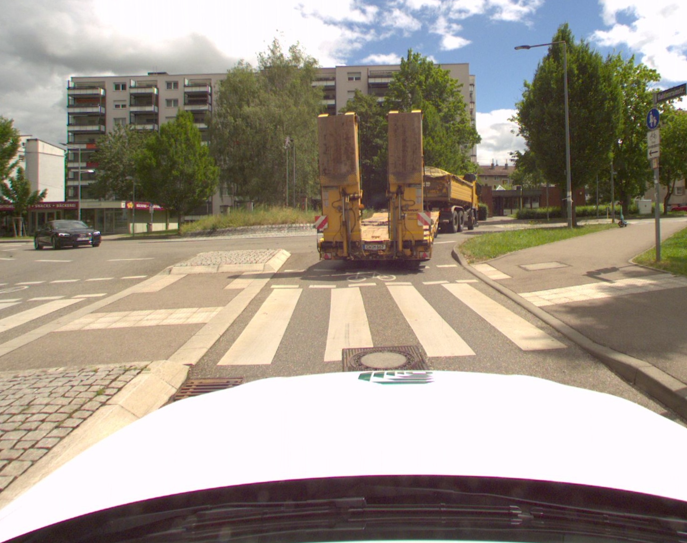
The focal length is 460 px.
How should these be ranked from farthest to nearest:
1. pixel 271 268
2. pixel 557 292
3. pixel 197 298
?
1. pixel 271 268
2. pixel 197 298
3. pixel 557 292

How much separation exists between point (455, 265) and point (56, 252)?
17754mm

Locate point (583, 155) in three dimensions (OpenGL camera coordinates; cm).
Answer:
(1133, 531, -1997)

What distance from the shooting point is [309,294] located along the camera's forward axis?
796cm

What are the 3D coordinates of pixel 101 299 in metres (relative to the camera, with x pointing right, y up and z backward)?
(-3.98, -0.39, -8.27)

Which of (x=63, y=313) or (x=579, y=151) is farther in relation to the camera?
(x=579, y=151)

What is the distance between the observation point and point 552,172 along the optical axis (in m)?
21.2

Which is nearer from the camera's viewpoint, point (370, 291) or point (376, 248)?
point (370, 291)

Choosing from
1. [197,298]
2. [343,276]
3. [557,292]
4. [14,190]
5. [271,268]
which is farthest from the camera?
[14,190]

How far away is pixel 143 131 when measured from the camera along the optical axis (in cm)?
6662

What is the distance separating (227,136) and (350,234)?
134ft

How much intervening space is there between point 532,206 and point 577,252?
4813 centimetres

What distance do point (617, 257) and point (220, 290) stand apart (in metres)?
7.98

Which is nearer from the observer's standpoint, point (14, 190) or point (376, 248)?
point (376, 248)

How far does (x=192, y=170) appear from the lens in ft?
125

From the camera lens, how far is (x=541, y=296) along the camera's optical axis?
680 centimetres

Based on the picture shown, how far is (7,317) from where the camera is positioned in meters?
7.33

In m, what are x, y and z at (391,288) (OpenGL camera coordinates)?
(0.89, -0.28, -8.14)

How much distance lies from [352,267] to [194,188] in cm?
3164

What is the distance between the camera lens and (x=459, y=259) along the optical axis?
11133 mm

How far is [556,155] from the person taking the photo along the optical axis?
20.3 m

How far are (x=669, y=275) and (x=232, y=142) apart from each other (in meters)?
45.9

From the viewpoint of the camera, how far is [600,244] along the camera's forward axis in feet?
39.8
